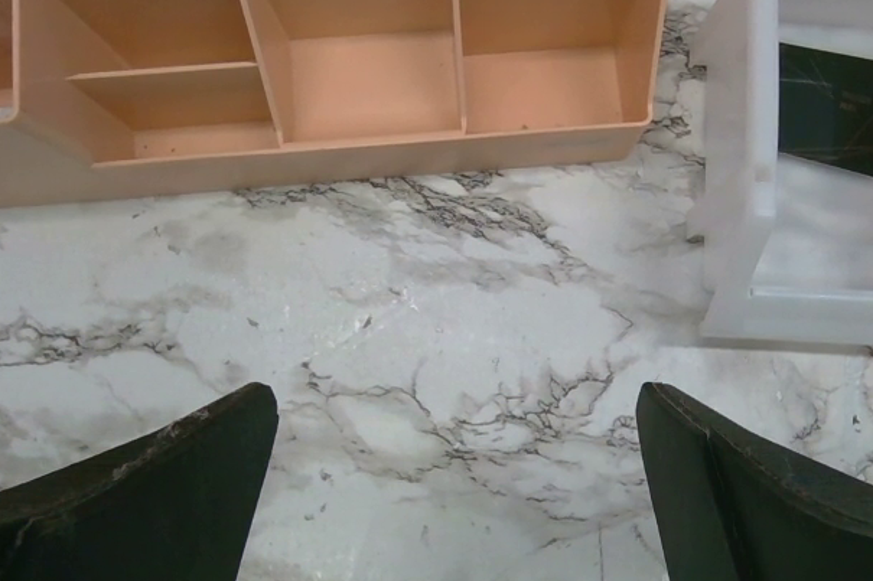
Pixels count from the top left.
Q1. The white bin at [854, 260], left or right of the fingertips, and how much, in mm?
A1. 190 to the right

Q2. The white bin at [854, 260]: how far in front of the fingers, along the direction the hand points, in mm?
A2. 138

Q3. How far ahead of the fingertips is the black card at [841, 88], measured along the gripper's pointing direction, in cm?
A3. 20.8

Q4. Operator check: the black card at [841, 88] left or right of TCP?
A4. right

